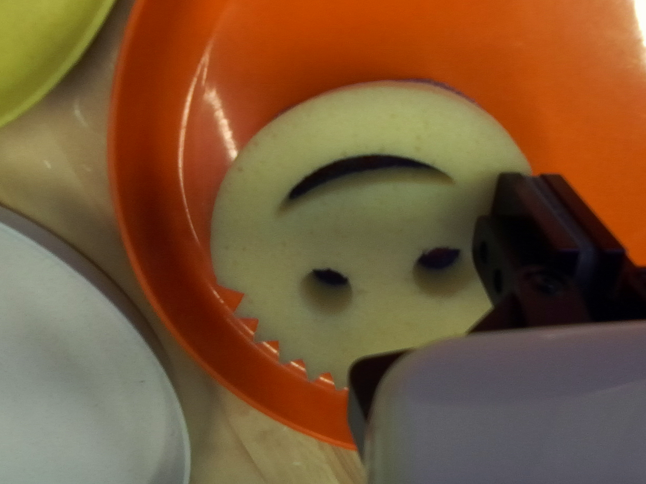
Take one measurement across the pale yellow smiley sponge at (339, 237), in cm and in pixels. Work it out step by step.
True size ≈ 9.6 cm
Opposite edges: (227, 287), (524, 156)
Size in the image = sqrt((524 - 227)^2 + (287 - 156)^2) = 325 px
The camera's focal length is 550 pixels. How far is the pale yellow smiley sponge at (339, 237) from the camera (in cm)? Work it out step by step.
Distance from the camera = focal length * true size / size in the image = 550 * 9.6 / 325 = 16.2 cm
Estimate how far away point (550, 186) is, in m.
0.14
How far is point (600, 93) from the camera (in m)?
0.19
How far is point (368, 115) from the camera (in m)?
0.15
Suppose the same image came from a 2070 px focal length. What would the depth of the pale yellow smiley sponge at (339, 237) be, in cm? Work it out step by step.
Distance from the camera = focal length * true size / size in the image = 2070 * 9.6 / 325 = 61.1 cm
